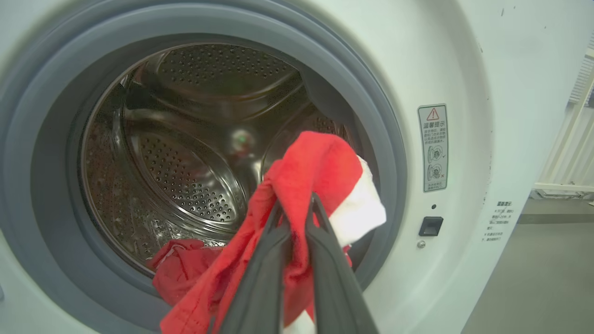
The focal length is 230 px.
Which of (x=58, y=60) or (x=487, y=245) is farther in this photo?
(x=487, y=245)

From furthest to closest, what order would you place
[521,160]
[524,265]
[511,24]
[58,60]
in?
[524,265], [521,160], [511,24], [58,60]

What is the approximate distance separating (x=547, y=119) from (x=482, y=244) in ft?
0.428

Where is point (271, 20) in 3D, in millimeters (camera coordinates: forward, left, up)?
(138, 16, 88)

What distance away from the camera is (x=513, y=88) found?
0.569ft

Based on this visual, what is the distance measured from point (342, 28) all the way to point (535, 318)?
1.031m

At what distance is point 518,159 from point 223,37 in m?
0.265

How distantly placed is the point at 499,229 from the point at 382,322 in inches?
6.32

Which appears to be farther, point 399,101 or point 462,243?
point 462,243

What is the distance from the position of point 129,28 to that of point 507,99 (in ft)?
0.891

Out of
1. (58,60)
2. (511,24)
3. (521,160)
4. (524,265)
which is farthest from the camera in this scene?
(524,265)

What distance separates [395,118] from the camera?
0.595ft

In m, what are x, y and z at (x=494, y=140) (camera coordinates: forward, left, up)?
(0.186, -0.165, 0.019)

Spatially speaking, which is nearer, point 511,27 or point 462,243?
point 511,27

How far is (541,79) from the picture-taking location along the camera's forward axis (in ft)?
0.577

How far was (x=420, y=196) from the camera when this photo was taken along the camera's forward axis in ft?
0.694

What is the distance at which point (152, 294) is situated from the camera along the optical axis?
253 mm

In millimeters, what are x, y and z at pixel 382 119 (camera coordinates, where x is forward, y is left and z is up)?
(177, -66, 34)

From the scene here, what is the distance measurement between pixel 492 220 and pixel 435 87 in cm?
14.6

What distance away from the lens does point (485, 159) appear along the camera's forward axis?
0.638 ft

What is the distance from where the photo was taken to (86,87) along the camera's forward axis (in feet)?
0.511

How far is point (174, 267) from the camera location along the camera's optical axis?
27.1 cm

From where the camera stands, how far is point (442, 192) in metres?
0.214
